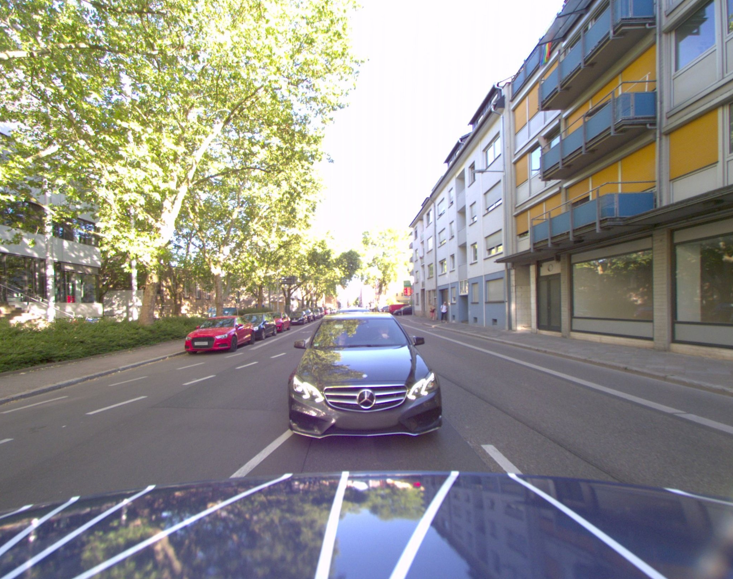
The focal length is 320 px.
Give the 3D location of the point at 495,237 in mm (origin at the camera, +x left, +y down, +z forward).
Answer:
(-7609, -3064, 20202)

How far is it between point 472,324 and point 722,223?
16112 mm

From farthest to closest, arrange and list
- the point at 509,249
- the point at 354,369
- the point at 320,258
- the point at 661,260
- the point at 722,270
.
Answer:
1. the point at 320,258
2. the point at 509,249
3. the point at 722,270
4. the point at 661,260
5. the point at 354,369

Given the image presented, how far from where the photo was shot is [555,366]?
9212mm

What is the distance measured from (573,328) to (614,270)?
277 centimetres

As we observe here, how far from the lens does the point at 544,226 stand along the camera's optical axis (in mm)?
12603

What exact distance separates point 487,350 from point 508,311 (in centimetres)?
632

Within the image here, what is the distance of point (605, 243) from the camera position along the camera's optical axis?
11.7 metres

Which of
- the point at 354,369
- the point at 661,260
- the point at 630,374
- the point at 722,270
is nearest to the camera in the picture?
the point at 354,369

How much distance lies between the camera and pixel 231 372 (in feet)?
28.3

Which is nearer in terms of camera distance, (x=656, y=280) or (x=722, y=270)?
(x=656, y=280)

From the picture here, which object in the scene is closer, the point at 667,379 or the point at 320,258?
the point at 667,379

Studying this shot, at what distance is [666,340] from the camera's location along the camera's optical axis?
371 inches

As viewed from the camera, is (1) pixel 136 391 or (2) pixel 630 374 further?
(2) pixel 630 374

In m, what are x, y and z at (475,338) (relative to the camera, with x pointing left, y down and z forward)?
(-5.50, 2.54, 16.79)

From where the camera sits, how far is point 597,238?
10.9 m

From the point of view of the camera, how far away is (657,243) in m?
9.73

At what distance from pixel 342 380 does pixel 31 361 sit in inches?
394

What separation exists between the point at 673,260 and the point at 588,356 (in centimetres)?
329

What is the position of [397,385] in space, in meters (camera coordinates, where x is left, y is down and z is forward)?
(-0.33, 1.07, 3.58)

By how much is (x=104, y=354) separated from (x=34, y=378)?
3.00m

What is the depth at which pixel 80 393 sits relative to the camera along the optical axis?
678cm

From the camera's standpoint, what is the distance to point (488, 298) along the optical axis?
69.5 feet
